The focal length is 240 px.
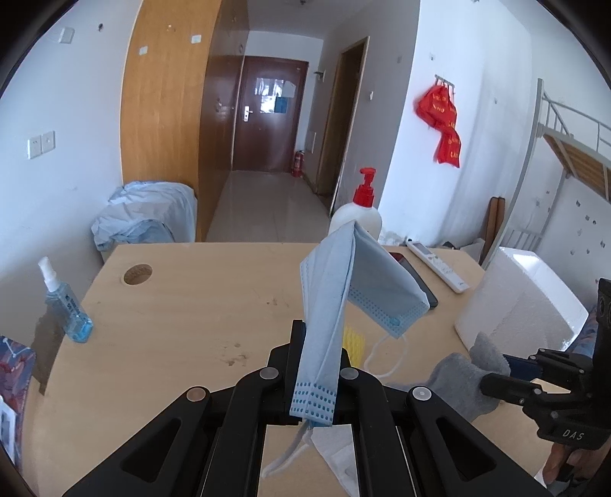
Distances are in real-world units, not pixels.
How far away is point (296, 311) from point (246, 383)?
0.264 m

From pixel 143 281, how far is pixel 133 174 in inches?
54.86

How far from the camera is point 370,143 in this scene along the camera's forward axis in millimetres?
1659

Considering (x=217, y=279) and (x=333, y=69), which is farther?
(x=333, y=69)

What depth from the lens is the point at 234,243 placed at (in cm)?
45.4

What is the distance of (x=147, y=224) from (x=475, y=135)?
2386 mm

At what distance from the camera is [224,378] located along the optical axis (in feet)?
0.757

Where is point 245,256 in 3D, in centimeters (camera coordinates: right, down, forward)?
(-11.4, -1.8, 42.6)

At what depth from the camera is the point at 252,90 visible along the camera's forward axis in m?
2.865

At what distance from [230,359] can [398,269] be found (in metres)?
0.219

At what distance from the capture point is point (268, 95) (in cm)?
298.7

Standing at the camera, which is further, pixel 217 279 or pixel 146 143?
pixel 146 143

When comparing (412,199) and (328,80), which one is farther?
(328,80)

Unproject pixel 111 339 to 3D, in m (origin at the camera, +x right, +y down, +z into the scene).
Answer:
(-0.265, 0.099, 0.225)

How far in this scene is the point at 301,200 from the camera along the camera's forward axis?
111.71 inches

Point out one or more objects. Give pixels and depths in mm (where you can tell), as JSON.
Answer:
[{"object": "wooden table", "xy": [183, 306], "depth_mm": 304}, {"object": "white remote", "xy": [435, 264], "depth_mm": 476}, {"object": "blue spray bottle", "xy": [65, 302]}, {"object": "light blue face mask", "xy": [344, 275], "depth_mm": 89}]

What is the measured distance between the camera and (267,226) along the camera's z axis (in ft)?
7.071

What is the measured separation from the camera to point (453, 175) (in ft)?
5.141
